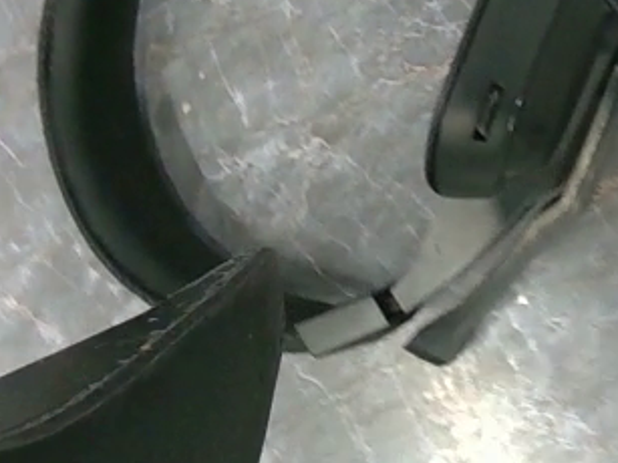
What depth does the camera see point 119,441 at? 9.3 centimeters
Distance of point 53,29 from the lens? 27.6 centimeters
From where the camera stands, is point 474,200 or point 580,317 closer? point 474,200
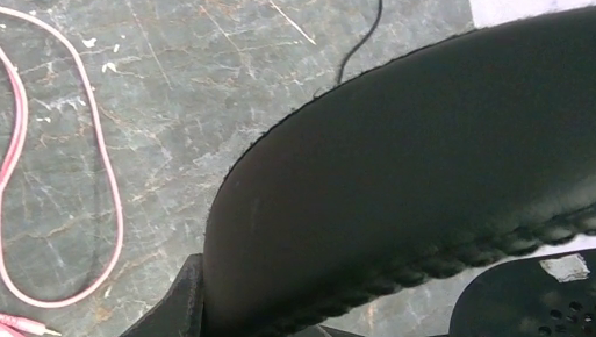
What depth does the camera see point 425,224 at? 6.4 centimeters
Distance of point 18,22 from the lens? 35.9 centimeters
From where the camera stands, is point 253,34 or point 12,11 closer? point 12,11
